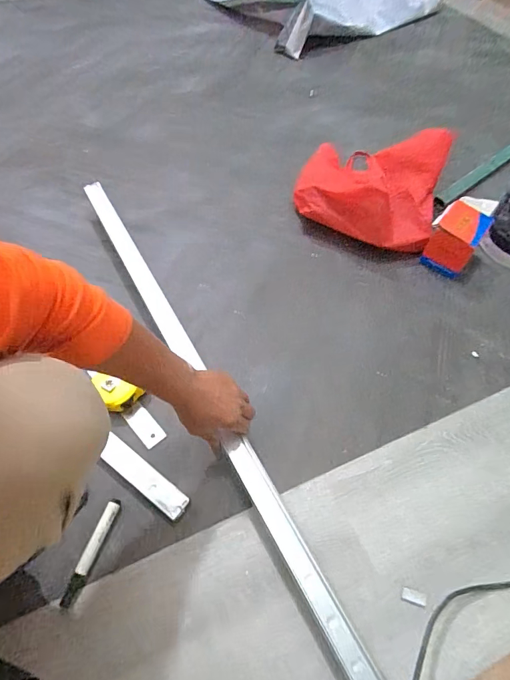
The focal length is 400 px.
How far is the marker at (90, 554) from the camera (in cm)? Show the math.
Edges: (117, 500), (64, 608)
Physical size across the view: about 17.3 cm
Size in pixels = sqrt((117 - 64)^2 + (608 - 500)^2) = 120 px
Distance from the camera = focal length * physical size / size in pixels = 400 * 17.3 / 120 = 57.7 cm
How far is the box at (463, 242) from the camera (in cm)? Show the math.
Edges: (474, 198), (437, 272)
Physical size across the view: about 18.9 cm
Size in pixels = sqrt((474 - 437)^2 + (272 - 198)^2) = 83 px
Distance from the camera = focal length * physical size / size in pixels = 400 * 18.9 / 83 = 91.1 cm
